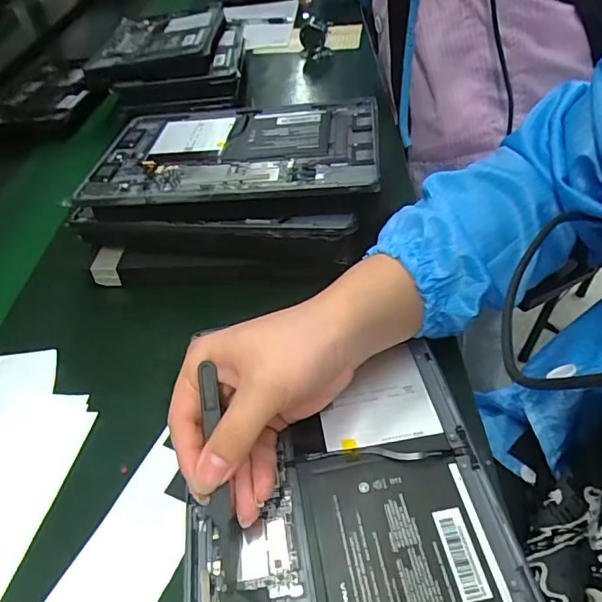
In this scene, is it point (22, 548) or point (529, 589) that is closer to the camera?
point (529, 589)

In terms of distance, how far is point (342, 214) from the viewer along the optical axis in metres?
0.41

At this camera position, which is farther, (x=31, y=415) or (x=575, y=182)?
(x=31, y=415)

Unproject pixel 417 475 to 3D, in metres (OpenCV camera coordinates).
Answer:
(0.066, 0.099, 0.276)

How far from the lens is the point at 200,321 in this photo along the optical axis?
46.2 cm

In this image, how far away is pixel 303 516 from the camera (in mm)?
268

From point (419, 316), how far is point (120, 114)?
585 mm

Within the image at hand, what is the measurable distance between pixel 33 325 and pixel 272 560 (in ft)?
0.93

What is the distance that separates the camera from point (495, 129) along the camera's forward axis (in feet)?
1.89

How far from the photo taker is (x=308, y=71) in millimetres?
803

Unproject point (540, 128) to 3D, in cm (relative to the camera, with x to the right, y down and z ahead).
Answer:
(16.9, -12.2, 34.5)

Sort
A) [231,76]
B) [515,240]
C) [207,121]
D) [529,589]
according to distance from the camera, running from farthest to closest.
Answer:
[231,76] → [207,121] → [515,240] → [529,589]

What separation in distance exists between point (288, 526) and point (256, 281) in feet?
0.75

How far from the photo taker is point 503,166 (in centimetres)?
33.2

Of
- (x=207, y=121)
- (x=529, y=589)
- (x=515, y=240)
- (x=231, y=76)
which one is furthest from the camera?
(x=231, y=76)

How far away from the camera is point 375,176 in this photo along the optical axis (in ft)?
1.26

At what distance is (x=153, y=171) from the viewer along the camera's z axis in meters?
0.44

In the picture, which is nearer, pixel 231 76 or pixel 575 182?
pixel 575 182

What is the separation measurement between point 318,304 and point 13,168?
2.449ft

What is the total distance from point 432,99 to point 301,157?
249 millimetres

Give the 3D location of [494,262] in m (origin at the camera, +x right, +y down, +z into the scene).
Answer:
(0.129, -0.025, 0.327)

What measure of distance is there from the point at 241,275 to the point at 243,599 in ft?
0.86

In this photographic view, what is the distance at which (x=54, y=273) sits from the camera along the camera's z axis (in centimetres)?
43.4
